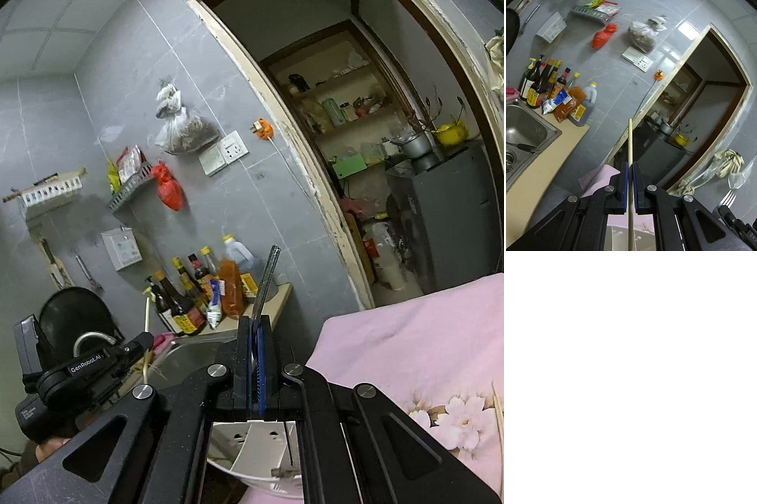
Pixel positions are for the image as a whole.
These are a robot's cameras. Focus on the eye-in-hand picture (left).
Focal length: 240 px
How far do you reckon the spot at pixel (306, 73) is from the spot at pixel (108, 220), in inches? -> Looks like 74.1 inches.
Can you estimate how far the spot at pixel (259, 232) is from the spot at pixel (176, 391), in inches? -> My estimate is 29.8 inches.
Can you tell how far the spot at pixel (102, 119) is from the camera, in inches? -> About 33.7 inches from the camera.
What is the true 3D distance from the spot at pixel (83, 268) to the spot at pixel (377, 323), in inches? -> Somewhere around 36.9 inches.
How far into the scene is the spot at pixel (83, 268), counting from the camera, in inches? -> The depth is 28.5 inches.
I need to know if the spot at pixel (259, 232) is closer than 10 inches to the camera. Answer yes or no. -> No.
